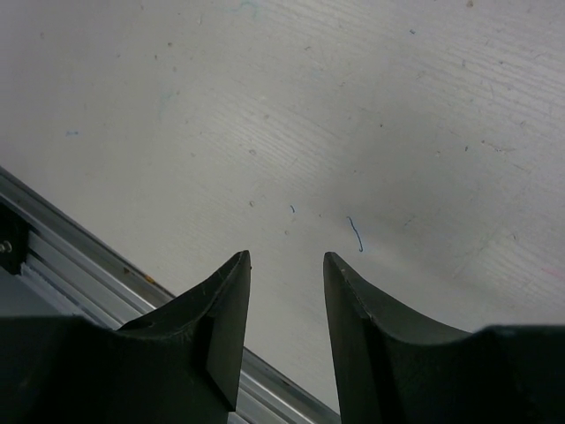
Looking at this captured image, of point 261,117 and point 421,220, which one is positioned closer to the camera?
point 421,220

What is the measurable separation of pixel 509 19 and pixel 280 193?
15.0 cm

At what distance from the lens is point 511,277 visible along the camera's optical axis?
187 millimetres

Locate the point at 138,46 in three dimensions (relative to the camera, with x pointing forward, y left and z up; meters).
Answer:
(0.247, 0.109, 0.123)

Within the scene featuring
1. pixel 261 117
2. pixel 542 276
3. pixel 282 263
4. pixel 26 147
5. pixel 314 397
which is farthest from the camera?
pixel 26 147

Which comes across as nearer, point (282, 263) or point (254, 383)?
point (282, 263)

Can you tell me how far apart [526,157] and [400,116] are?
0.214 feet

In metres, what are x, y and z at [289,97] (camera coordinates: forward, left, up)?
(0.212, 0.000, 0.073)

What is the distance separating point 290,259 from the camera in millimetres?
242

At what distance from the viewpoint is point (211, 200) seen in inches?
10.09

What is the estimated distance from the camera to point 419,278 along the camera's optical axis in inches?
8.19

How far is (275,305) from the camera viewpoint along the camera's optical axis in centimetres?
25.8

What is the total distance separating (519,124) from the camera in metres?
0.167

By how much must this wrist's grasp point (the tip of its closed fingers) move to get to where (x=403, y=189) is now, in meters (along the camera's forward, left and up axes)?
(0.049, -0.066, 0.034)

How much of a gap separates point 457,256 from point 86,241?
31.9 centimetres

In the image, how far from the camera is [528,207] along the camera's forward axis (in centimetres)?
17.5

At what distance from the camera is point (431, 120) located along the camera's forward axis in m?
0.183

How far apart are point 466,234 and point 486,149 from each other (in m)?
0.047

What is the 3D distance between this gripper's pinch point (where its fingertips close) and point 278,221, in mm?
90

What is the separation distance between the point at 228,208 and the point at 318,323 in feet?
0.344

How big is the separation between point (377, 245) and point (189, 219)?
0.472ft

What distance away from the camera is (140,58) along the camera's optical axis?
24.8 centimetres

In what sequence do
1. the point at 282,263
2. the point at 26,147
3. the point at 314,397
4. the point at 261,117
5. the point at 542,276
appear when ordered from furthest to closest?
1. the point at 26,147
2. the point at 314,397
3. the point at 282,263
4. the point at 261,117
5. the point at 542,276

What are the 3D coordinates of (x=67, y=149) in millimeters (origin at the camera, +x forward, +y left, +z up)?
(307, 198, 61)

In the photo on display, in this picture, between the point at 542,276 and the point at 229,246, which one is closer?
the point at 542,276

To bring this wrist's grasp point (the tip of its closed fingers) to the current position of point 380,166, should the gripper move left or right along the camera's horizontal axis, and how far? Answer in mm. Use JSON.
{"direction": "right", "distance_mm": 54}

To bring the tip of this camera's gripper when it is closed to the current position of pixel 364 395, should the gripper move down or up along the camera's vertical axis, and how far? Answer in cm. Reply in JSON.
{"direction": "down", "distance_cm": 1.9}
